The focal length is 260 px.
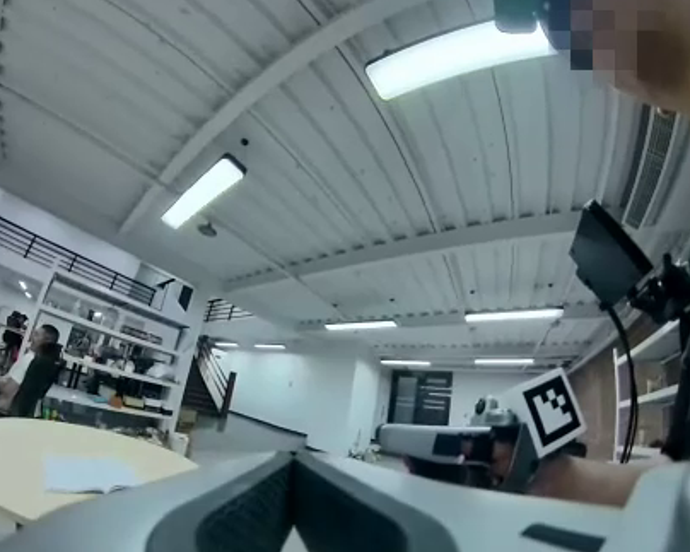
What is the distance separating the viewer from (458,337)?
5105mm

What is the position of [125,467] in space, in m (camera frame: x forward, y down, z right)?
(0.574, 0.694, -0.811)

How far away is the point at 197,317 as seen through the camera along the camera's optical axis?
351.3 cm

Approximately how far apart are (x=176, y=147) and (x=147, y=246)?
6.593ft

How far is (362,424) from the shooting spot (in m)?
5.09

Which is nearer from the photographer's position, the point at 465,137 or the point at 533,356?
the point at 465,137

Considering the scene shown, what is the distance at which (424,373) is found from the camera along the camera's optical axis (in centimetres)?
617.9

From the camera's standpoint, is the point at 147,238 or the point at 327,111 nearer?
the point at 327,111

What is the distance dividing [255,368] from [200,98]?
5761mm

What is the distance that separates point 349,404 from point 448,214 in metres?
4.13

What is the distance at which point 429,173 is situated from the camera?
6.612ft

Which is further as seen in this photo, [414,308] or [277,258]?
[414,308]

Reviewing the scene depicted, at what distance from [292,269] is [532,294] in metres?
3.27

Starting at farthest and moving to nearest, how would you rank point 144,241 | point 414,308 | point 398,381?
point 398,381 → point 414,308 → point 144,241

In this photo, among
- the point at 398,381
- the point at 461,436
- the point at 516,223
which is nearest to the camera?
the point at 461,436

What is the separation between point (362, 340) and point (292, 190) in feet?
13.20

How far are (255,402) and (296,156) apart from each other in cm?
561.4

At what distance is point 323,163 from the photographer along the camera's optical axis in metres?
2.03

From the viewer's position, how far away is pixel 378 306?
171.89 inches

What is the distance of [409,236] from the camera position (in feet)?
8.91

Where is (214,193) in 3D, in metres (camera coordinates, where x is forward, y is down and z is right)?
(1.820, -0.664, -0.967)

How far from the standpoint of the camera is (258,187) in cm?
227.2

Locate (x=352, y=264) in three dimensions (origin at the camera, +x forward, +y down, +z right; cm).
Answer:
(295.6, -13.6, 8.8)
